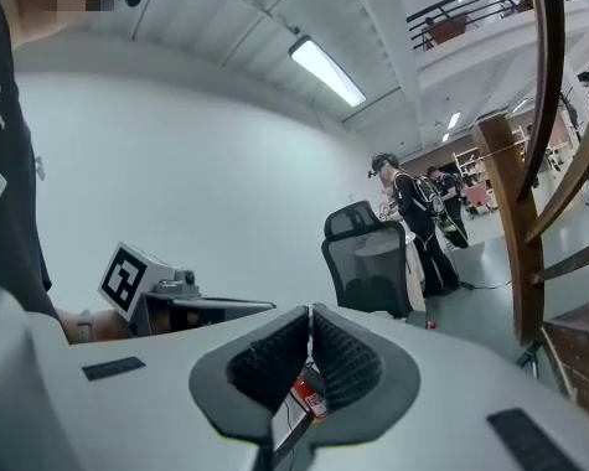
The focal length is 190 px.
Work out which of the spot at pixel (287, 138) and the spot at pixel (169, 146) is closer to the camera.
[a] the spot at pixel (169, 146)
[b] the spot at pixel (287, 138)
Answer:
[a] the spot at pixel (169, 146)
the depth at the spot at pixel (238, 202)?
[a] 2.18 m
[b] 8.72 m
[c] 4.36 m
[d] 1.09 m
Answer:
[d] 1.09 m
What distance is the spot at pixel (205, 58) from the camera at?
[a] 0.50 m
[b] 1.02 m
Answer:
[b] 1.02 m
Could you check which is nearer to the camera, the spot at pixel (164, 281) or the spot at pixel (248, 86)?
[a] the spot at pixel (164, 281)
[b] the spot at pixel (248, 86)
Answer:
[a] the spot at pixel (164, 281)
